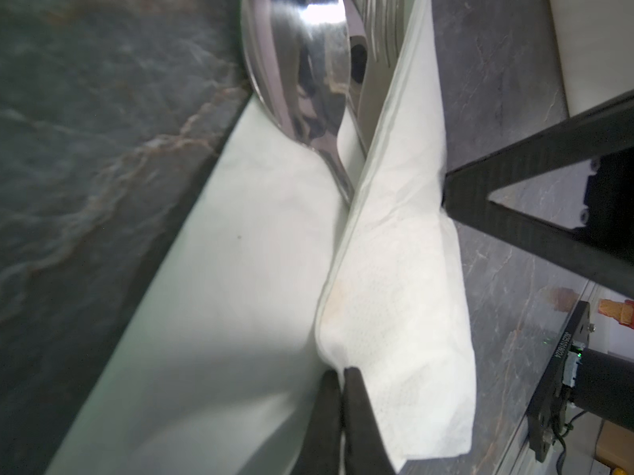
hey which is further back, the spot at pixel x=482, y=33 or the spot at pixel x=603, y=251
Answer:
the spot at pixel x=482, y=33
Which object, the spot at pixel x=364, y=154 or the spot at pixel x=34, y=153, has more distance to the camera?
Answer:
the spot at pixel x=364, y=154
When you look at this picture and think about how far things are from the camera, which would you say is nearer, the spot at pixel x=417, y=148 or the spot at pixel x=247, y=82?
Answer:
the spot at pixel x=247, y=82
So how far away from us is the spot at pixel x=133, y=257 in this picture?
Answer:
2.5 inches
How far is the spot at pixel x=133, y=257 away from the spot at pixel x=603, y=251?
Answer:
5.3 inches
